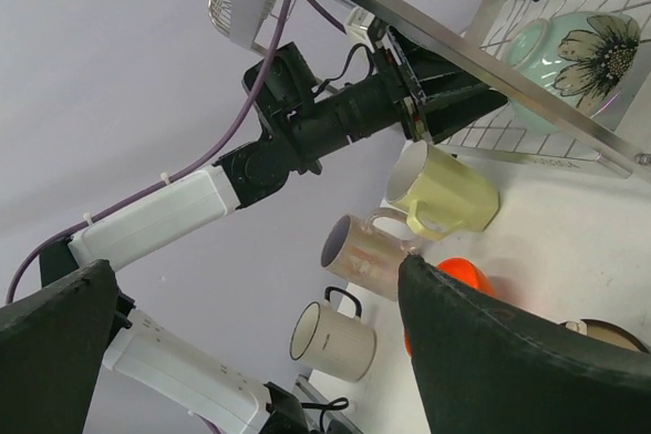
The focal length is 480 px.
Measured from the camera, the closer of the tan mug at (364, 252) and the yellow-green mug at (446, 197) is the yellow-green mug.
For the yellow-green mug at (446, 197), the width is 124 mm.
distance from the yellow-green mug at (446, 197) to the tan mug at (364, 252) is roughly 146 mm
